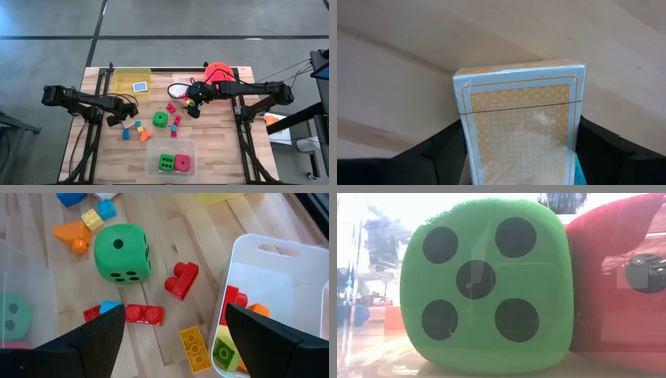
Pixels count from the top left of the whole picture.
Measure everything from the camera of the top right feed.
distance camera to the playing card box at pixel (x=520, y=123): 8.5 cm
